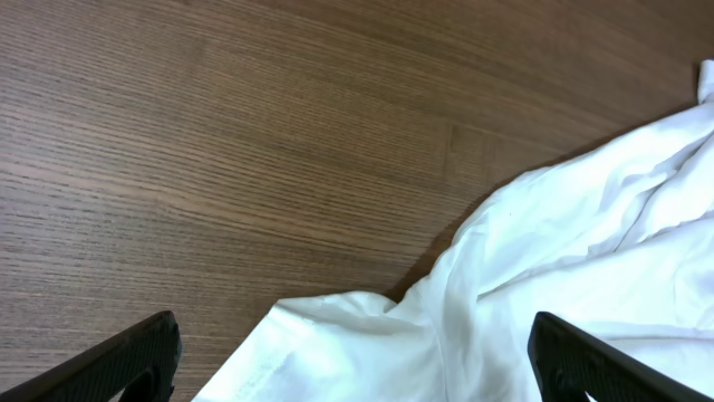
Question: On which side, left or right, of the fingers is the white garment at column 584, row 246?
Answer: Right!

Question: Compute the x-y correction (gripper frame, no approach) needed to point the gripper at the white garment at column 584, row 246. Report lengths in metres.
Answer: Right by 0.166 m and down by 0.072 m.

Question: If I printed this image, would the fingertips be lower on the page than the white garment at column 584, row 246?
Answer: Yes.

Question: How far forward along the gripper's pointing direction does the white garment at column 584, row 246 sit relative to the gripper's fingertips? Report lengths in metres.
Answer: 0.151 m.

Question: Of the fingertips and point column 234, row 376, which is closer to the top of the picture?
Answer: The fingertips.

